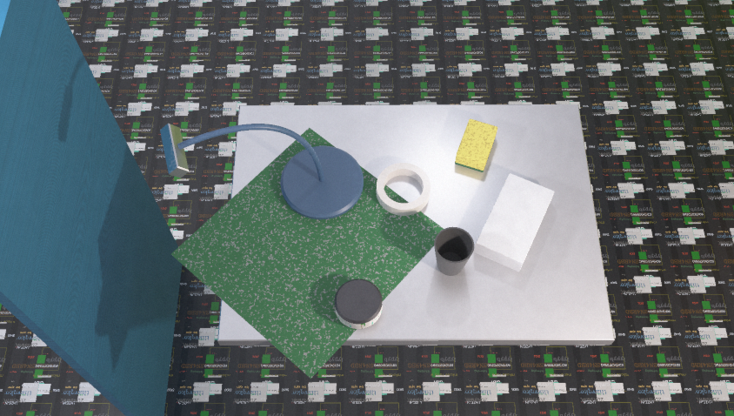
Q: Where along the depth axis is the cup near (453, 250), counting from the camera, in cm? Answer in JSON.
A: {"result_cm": 147}
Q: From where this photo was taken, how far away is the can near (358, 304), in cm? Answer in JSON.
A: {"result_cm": 140}
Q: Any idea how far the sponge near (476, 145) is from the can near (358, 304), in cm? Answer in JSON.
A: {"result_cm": 40}
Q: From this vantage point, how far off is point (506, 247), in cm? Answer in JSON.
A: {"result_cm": 144}
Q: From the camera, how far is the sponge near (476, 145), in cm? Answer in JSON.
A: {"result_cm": 155}
